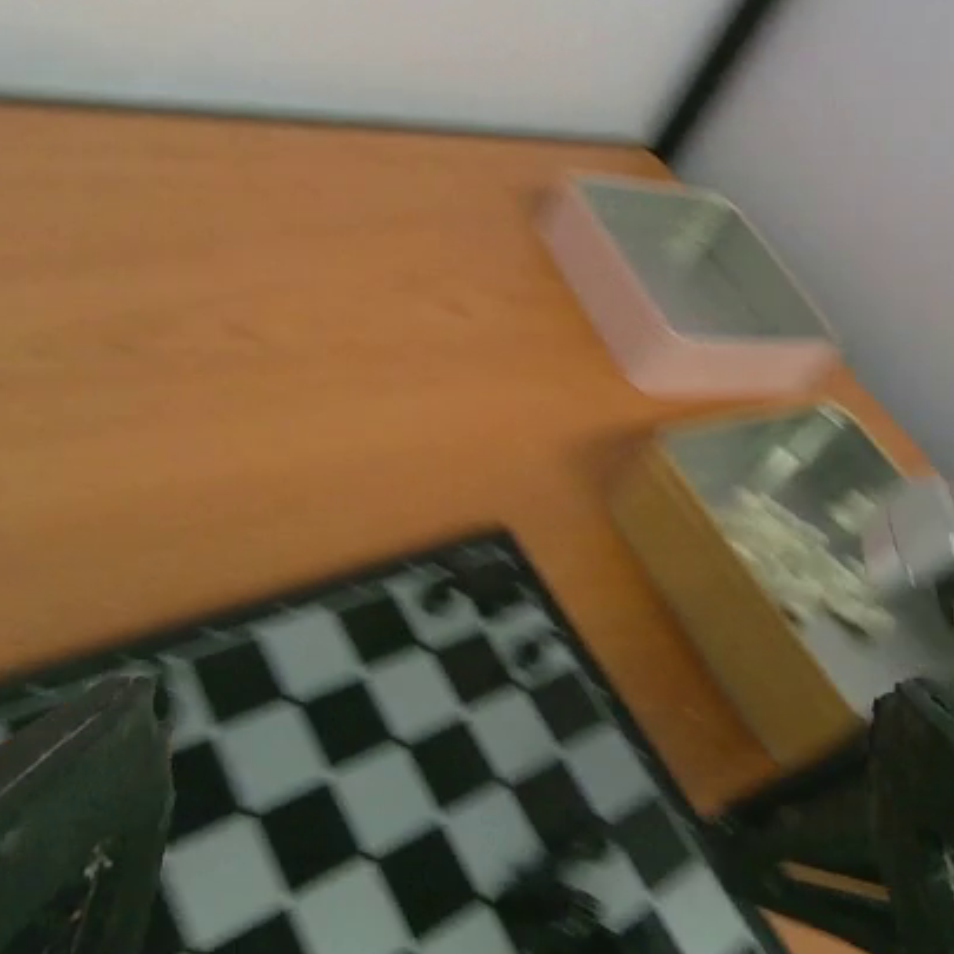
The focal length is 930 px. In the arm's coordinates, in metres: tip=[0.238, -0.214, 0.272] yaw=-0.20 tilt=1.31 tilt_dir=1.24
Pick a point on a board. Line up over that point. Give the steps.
Board: at (408, 752)
Spot straight below the gripper: below the image
Gap right in the image ~ 0.066 m
Gap up in the image ~ 0.128 m
Image right, in the arm's axes = (cos(yaw), sin(yaw)) = (cos(-0.20), sin(-0.20)) = (0.980, -0.199)
Image up, in the arm's axes = (-sin(yaw), cos(yaw)) = (0.199, 0.980)
Move = gap right * image right + gap up * image up = 0.066 * (0.980, -0.199) + 0.128 * (0.199, 0.980) = (0.090, 0.112) m
Goal = tip + move = (0.238, -0.214) + (0.090, 0.112) = (0.328, -0.102) m
Distance to move = sqrt(0.090**2 + 0.112**2) = 0.144 m
Lined up before the move (within 0.02 m)? 0.144 >= 0.02, so no
